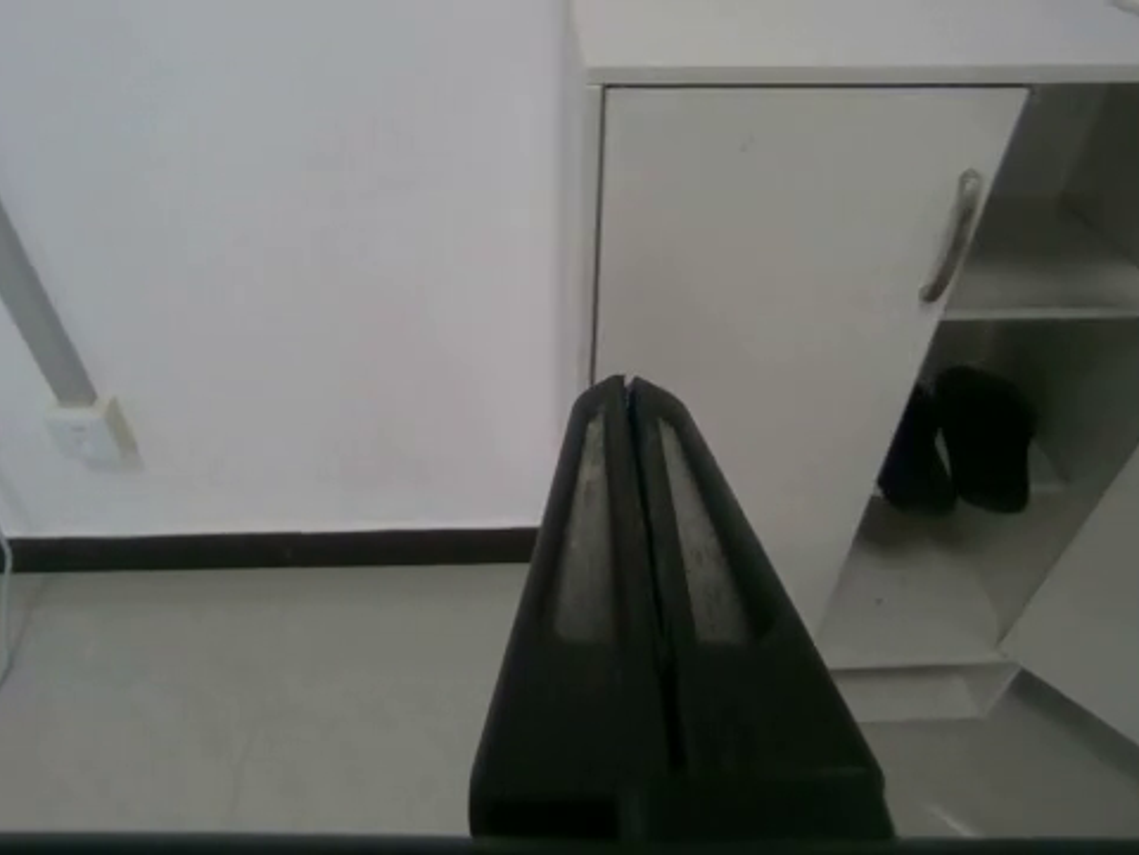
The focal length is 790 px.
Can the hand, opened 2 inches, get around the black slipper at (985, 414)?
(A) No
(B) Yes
(A) No
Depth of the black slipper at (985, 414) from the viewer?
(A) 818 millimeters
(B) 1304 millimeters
(A) 818 millimeters
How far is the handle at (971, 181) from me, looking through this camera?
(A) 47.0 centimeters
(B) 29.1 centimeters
(A) 47.0 centimeters
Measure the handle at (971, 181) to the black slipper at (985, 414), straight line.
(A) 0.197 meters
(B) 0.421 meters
(B) 0.421 meters
